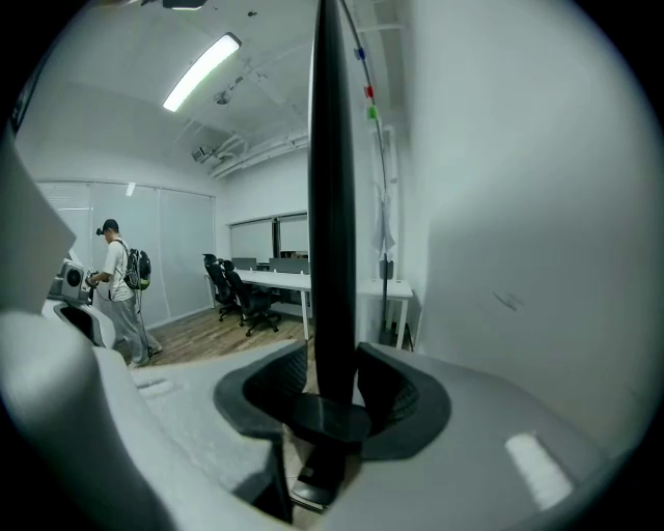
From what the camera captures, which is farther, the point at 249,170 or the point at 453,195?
the point at 249,170

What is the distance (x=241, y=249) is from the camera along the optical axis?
3291 mm

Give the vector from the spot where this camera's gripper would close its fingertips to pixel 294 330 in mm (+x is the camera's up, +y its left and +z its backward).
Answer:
(-952, 629, -2253)

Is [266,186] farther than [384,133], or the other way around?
[266,186]

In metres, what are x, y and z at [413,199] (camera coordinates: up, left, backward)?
(0.981, -1.148, -2.027)

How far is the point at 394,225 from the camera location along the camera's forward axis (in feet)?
7.080

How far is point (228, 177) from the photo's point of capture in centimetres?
303.6

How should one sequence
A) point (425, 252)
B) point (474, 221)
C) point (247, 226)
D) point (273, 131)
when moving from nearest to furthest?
point (474, 221) → point (425, 252) → point (273, 131) → point (247, 226)

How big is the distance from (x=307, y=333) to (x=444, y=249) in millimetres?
1932

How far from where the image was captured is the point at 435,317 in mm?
1145

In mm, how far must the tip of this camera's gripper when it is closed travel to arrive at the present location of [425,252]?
1813

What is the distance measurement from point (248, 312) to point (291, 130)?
3.189 meters

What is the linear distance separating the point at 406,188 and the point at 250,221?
3006mm

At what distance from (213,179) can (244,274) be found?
2370 millimetres

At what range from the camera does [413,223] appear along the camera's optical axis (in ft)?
6.820

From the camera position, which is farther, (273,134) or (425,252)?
(273,134)

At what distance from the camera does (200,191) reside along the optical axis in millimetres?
2559

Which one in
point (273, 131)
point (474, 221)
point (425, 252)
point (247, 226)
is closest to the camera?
point (474, 221)

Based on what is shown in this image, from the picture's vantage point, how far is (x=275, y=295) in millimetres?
2484

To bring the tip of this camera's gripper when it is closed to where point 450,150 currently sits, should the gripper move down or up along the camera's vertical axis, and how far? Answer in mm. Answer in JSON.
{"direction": "up", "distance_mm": 785}

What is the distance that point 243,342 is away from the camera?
192.1 centimetres

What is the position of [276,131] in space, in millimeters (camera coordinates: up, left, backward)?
(2500, 1055, -2248)

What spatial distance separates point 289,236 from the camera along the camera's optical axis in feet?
9.375

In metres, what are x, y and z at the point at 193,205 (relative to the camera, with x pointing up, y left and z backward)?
(1.270, 2.898, -2.473)

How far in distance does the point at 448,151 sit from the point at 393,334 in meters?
2.233

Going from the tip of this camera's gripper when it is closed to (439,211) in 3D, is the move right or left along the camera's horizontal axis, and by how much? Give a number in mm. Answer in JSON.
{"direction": "right", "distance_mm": 864}

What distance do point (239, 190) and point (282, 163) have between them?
1251 mm
